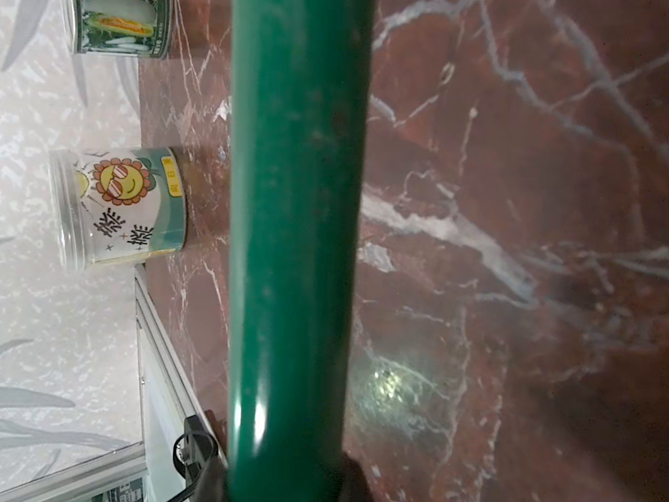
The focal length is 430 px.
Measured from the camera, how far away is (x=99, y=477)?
583mm

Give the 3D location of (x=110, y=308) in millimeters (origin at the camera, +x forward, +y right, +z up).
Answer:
(509, -282, -67)

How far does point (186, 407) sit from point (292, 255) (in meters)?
0.372

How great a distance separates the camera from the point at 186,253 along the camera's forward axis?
325 mm

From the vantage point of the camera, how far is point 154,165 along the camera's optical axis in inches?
11.74

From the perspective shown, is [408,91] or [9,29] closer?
[408,91]

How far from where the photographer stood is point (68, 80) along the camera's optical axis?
380 millimetres

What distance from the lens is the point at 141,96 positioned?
0.372m

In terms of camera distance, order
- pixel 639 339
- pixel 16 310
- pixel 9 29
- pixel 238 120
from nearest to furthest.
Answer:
pixel 238 120, pixel 639 339, pixel 9 29, pixel 16 310

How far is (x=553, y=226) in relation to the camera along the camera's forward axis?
102 millimetres

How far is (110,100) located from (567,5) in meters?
0.432

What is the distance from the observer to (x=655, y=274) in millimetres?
89

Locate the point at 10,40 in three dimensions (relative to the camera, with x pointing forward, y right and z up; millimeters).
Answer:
(341, -289, 175)

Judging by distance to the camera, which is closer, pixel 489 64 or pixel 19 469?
pixel 489 64

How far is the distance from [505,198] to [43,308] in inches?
20.49

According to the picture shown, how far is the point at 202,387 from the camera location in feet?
1.106

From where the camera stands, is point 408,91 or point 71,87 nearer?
point 408,91

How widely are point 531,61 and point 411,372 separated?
90 mm

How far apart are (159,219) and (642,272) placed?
0.911 feet

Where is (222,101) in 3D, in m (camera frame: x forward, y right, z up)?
(0.232, -0.064, 0.078)

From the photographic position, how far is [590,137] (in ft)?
0.306

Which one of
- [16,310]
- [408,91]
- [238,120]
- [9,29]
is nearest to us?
[238,120]

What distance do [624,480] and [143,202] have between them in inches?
11.06
